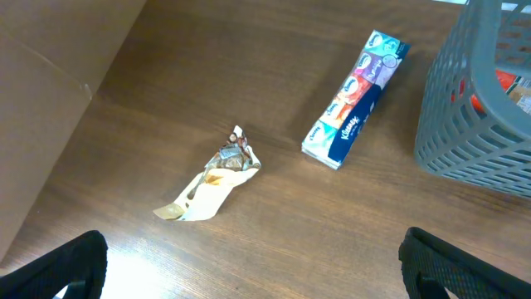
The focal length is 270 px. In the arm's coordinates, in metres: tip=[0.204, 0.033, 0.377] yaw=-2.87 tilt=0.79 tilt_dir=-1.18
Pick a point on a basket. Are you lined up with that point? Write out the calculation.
Basket: at (473, 142)
Where the gripper would land if lowered vertically: (292, 242)
Gap right in the image ≈ 0.200 m
Gap up in the image ≈ 0.102 m
Image right, in the arm's axes = (cos(yaw), sin(yaw)) = (cos(-2.87), sin(-2.87)) = (-0.963, -0.268)
Image up, in the arm's axes = (-sin(yaw), cos(yaw)) = (0.268, -0.963)
Move = gap right × image right + gap up × image up = 0.200 × (-0.963, -0.268) + 0.102 × (0.268, -0.963) = (-0.165, -0.152) m
Goal = tip + move = (0.204, 0.033) + (-0.165, -0.152) = (0.039, -0.119) m
Length of the move = √((-0.165)² + (-0.152)²) = 0.224 m
Lined up (within 0.02 m)? 0.224 ≥ 0.02, so no
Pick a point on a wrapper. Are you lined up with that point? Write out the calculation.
Wrapper: at (233, 165)
Where the gripper would land if lowered vertically: (292, 242)
Gap right in the image ≈ -0.094 m
Gap up in the image ≈ 0.121 m
Image right, in the arm's axes = (cos(yaw), sin(yaw)) = (cos(-2.87), sin(-2.87)) = (-0.963, -0.268)
Image up, in the arm's axes = (-sin(yaw), cos(yaw)) = (0.268, -0.963)
Move = gap right × image right + gap up × image up = -0.094 × (-0.963, -0.268) + 0.121 × (0.268, -0.963) = (0.123, -0.091) m
Goal = tip + move = (0.204, 0.033) + (0.123, -0.091) = (0.327, -0.058) m
Length of the move = √(0.123² + (-0.091)²) = 0.153 m
Lined up (within 0.02 m)? 0.153 ≥ 0.02, so no
